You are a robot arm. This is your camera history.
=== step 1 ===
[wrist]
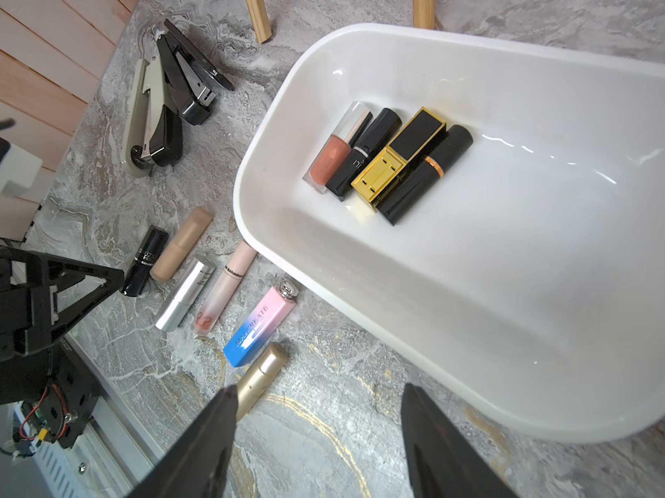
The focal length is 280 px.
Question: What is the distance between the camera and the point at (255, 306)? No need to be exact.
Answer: approx. 0.25 m

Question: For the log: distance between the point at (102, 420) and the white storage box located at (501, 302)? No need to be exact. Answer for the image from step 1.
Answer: approx. 0.40 m

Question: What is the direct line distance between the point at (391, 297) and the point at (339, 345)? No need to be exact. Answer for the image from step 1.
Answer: approx. 0.05 m

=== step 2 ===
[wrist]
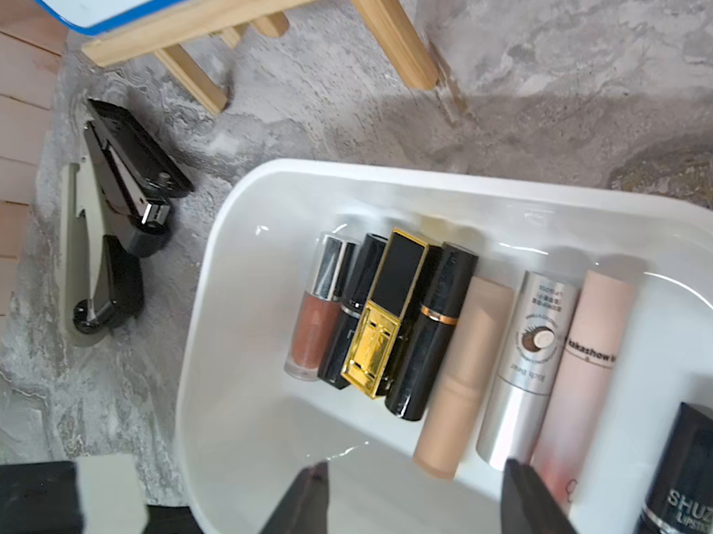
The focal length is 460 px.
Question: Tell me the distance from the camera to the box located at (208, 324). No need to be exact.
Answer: approx. 0.25 m

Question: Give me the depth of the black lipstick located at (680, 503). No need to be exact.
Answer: approx. 0.15 m

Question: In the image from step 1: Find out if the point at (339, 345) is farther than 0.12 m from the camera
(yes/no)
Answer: yes

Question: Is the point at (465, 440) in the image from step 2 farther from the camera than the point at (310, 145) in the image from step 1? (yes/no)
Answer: no

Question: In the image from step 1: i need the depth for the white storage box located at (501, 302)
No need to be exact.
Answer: approx. 0.19 m

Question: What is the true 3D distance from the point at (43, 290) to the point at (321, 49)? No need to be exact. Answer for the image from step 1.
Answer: approx. 0.25 m

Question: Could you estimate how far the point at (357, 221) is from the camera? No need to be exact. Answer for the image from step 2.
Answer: approx. 0.26 m

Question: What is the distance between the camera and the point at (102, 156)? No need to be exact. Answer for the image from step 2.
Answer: approx. 0.42 m

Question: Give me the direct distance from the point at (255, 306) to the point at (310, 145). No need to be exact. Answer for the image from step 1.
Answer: approx. 0.14 m

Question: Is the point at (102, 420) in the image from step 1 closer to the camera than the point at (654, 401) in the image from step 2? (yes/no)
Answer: no

